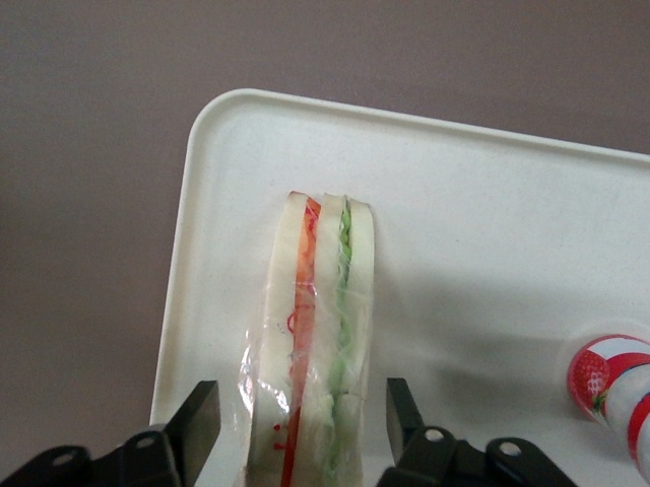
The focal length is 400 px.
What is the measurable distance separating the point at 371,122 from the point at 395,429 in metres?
0.157

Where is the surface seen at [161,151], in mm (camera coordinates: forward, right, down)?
(235, -99, -58)

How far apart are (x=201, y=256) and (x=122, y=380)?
10.2 centimetres

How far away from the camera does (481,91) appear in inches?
8.26

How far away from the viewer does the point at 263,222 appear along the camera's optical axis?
0.228 metres

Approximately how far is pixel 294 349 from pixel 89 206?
0.177 m

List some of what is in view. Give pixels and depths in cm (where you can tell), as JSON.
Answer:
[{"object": "red-and-white cup", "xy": [610, 386], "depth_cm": 18.8}, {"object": "cream tray", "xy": [488, 233], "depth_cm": 21.6}, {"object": "clear-wrapped sandwich", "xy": [320, 335]}]

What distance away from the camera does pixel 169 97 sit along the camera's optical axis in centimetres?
23.1

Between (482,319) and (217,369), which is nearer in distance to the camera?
(482,319)

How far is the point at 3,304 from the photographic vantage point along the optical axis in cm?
25.8

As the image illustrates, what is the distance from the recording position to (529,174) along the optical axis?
211mm

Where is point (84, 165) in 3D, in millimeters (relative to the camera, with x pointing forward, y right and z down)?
(241, -150, -52)

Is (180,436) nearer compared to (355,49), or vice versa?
(180,436)

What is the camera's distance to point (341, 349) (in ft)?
0.507

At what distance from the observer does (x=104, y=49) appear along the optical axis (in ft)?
0.763

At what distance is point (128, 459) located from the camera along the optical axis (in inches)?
4.01

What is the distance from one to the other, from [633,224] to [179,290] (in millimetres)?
254
